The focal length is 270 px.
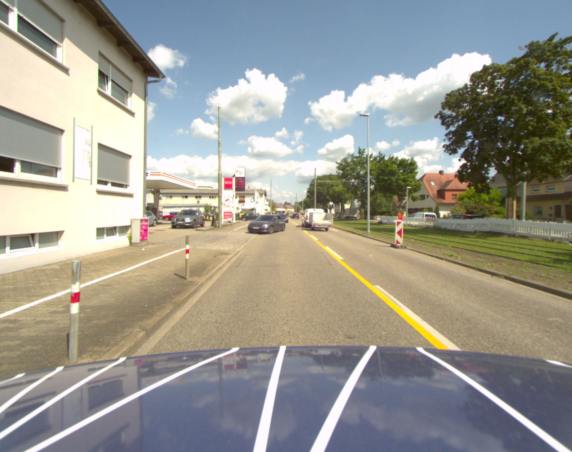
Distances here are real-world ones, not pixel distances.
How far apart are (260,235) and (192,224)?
21.9 feet

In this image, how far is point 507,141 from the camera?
1878 cm

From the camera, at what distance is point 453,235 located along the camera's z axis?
19559 millimetres

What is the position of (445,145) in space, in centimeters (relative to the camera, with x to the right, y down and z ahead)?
(1358, -688, 2252)

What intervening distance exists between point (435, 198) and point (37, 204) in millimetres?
56564

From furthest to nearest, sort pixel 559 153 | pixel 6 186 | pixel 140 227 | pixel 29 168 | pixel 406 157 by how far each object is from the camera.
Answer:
1. pixel 406 157
2. pixel 559 153
3. pixel 140 227
4. pixel 29 168
5. pixel 6 186

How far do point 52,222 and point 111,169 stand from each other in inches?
121

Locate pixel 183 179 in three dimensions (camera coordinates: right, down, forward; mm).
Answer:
(-10962, -4944, 28175)

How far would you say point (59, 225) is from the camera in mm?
7048

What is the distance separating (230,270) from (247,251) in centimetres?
369

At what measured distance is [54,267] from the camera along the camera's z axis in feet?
22.8

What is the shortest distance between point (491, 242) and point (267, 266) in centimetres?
1370

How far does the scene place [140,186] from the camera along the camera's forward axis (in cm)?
1094

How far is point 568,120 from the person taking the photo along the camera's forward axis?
1644 centimetres

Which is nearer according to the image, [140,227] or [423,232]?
[140,227]

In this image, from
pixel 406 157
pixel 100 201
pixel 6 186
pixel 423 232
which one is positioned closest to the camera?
pixel 6 186

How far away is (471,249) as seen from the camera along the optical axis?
489 inches

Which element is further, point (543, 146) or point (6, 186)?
point (543, 146)

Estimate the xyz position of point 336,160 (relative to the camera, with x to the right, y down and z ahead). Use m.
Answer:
(10.02, -12.86, 52.07)

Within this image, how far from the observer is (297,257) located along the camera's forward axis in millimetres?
9473

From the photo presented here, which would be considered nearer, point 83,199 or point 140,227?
point 83,199

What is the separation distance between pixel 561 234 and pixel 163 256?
1959 cm

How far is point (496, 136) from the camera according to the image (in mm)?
18693
